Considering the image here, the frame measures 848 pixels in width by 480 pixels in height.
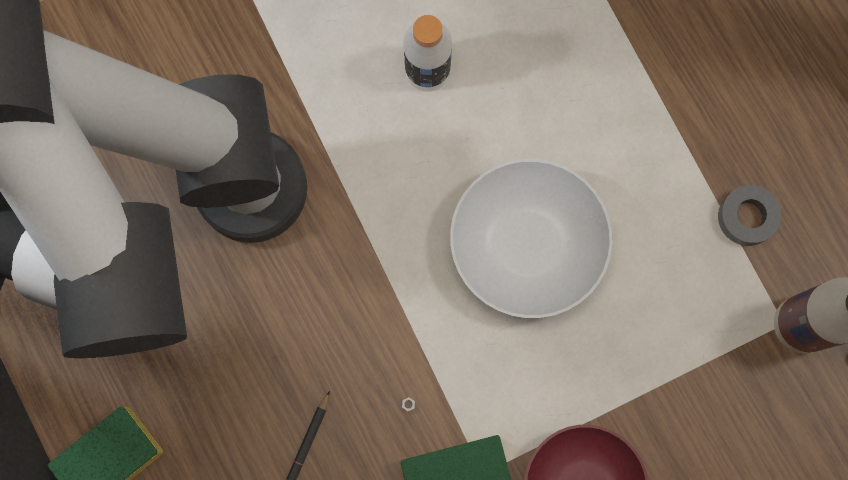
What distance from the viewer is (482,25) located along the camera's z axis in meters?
1.26

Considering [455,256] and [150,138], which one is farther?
[455,256]

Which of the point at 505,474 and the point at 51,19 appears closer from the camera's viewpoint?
the point at 505,474

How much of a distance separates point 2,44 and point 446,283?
1.938 ft

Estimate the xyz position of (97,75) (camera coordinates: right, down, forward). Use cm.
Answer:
(-24.0, -12.1, 82.7)

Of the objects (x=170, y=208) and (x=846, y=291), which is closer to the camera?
(x=846, y=291)

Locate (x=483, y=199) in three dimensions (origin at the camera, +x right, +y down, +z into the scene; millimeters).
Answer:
(64, -43, 1204)

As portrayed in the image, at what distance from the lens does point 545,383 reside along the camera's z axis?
3.895 feet

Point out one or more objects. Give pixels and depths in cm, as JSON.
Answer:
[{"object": "sponge", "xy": [109, 450], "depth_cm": 114.4}]

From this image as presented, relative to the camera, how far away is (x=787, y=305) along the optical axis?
3.822 feet

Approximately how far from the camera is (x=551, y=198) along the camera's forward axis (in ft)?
3.98

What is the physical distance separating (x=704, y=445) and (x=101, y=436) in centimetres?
62.2

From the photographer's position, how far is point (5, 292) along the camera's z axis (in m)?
1.21

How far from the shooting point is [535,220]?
1216mm

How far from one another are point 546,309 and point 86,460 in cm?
49.4

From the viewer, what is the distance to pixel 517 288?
119.9 centimetres

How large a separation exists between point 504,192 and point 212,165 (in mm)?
349

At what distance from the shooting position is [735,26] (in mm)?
1261
